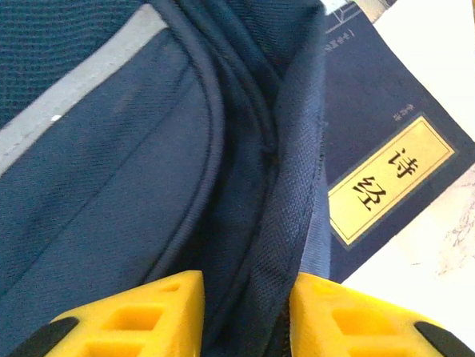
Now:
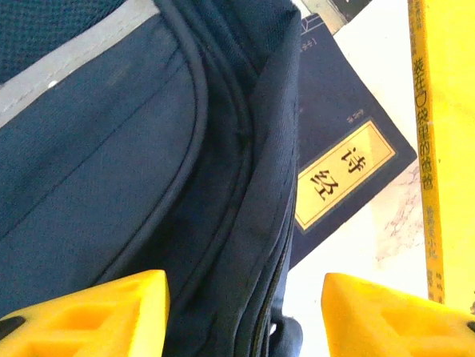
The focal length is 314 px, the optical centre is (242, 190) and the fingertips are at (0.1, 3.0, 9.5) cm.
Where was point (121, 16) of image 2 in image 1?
[125, 36]
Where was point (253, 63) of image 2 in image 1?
[275, 68]
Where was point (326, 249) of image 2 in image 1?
[376, 264]
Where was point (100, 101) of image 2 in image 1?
[107, 129]
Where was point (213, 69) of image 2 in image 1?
[232, 80]
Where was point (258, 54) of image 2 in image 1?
[280, 59]
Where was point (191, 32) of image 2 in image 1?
[205, 42]
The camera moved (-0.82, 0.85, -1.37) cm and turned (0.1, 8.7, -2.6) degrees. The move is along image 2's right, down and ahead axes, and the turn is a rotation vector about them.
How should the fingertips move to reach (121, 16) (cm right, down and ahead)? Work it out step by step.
Same point in image 1: (125, 36)
Lens distortion: small
With the camera's turn undone = (125, 36) rotated by (-0.1, -8.7, 2.6) degrees = (75, 19)
Parallax in x = 75 - 121 = -46 px
Pixels from centre = 75 - 242 = -167 px
Depth = (focal length * move right - pixels from centre * move ahead) / parallax = (314 * (-0.82) - (-167) * (-1.37)) / (-46) = (-257.48 - 228.79) / (-46) = -486.27 / (-46) = 10.6 cm
Right of the camera ~ -4.2 cm
Down from the camera ~ -6.0 cm
Offset = (right, down, depth) - fingertips = (-4.2, -6.0, 10.6) - (0.1, 3.0, 9.5) = (-4.3, -9.0, 1.1) cm
Between the fingers? no
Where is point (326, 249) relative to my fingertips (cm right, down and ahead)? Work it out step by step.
Same point in image 1: (376, 264)
Lens distortion: small
With the camera's turn undone = (376, 264) rotated by (-0.1, -8.7, 2.6) degrees = (319, 266)
Parallax in y = 266 - 249 = 17 px
Pixels from centre = 266 - 190 = 76 px
Depth = (focal length * move down - pixels from centre * move ahead) / parallax = (314 * 0.85 - 76 * (-1.37)) / 17 = (266.9 - (-104.12)) / 17 = 371.02 / 17 = 21.8 cm
Right of the camera = (x - centre x) * depth / focal length = (326 - 242) * 21.8 / 314 = 5.8 cm
Down from the camera = (y - centre y) * depth / focal length = (249 - 190) * 21.8 / 314 = 4.1 cm
Offset = (right, down, depth) - fingertips = (5.8, 4.1, 21.8) - (0.1, 3.0, 9.5) = (5.7, 1.1, 12.3) cm
Between the fingers? no
